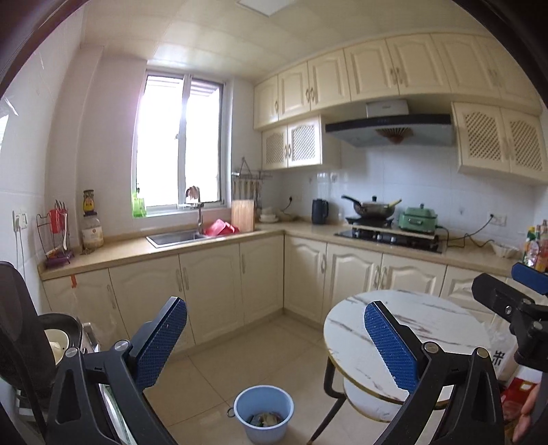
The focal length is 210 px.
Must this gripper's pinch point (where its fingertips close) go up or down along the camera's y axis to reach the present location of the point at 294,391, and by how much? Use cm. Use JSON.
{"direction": "down", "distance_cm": 81.0}

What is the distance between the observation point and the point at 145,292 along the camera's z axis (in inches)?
46.81

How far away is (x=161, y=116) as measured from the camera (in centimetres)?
166.7

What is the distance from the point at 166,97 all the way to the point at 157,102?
12.6 centimetres

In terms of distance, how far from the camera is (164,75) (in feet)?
5.16

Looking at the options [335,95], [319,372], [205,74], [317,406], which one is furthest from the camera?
[205,74]

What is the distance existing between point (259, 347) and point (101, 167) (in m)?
1.89

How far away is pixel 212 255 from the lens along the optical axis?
150.8 centimetres

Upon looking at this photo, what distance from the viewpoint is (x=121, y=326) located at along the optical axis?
106.5 cm

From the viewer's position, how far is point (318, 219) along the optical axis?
7.181 feet

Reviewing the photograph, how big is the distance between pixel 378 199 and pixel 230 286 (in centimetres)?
151.7

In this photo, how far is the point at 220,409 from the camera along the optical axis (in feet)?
2.73

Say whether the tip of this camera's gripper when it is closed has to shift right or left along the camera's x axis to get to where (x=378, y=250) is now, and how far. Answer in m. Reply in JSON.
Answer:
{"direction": "right", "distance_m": 0.680}

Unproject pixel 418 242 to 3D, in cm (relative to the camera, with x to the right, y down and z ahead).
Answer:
(95.3, 1.6, 124.8)

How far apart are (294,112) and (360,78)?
0.79 metres

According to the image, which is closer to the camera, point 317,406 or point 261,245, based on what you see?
point 317,406

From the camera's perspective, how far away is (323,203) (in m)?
2.17

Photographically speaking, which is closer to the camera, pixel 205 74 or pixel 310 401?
pixel 310 401

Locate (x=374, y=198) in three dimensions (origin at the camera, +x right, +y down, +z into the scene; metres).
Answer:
(0.865, -0.369, 1.776)

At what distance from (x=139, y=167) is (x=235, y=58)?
1.52 metres

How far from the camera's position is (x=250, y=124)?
2.27 metres

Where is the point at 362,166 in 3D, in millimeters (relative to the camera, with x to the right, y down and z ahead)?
(829, -720, 1916)

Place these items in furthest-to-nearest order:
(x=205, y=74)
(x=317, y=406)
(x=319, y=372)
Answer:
(x=205, y=74) → (x=319, y=372) → (x=317, y=406)

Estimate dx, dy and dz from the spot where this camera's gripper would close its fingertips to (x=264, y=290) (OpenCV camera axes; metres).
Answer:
(-0.113, 0.414, 1.780)

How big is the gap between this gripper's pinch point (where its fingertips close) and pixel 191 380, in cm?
127.2

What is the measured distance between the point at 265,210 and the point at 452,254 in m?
1.78

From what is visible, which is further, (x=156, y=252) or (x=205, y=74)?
(x=205, y=74)
